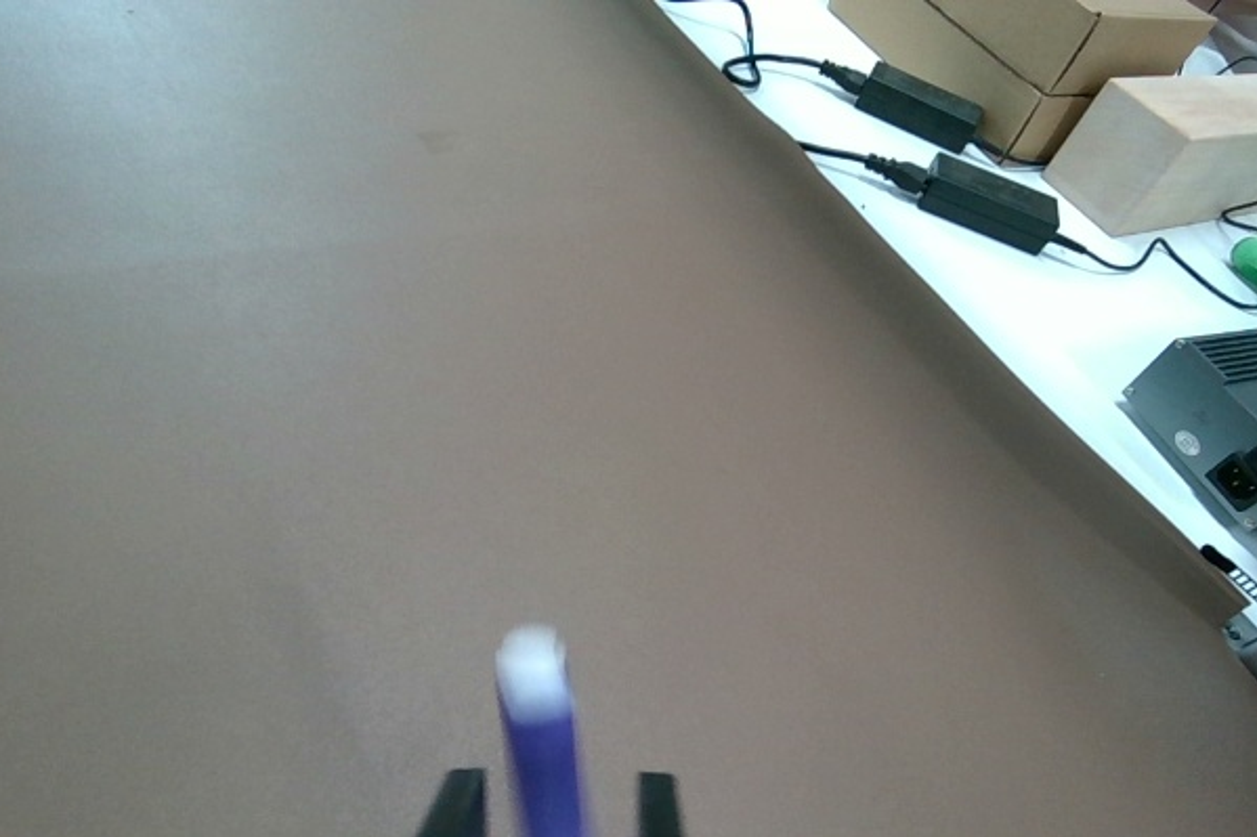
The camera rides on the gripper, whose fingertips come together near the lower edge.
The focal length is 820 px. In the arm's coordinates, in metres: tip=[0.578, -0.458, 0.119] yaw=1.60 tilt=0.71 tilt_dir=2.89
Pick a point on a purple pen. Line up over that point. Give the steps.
Purple pen: at (536, 703)
Where the gripper would land: (559, 819)
Error right in the picture ≈ -0.006 m
Error up in the picture ≈ 0.020 m
Picture right, in the arm's axes = (cos(yaw), sin(yaw)) = (cos(1.60), sin(1.60)) = (-0.029, 1.000)
Picture up, in the arm's axes = (-sin(yaw), cos(yaw)) = (-1.000, -0.029)
Move = error right × picture right + error up × picture up = -0.006 × (-0.029, 1.000) + 0.020 × (-1.000, -0.029) = (-0.020, -0.007) m
New position = tip + move = (0.578, -0.458) + (-0.020, -0.007) = (0.558, -0.465) m
Length of the move = √((-0.020)² + (-0.007)²) = 0.021 m
Lined up already (within 0.02 m)? 0.021 ≥ 0.02, so no
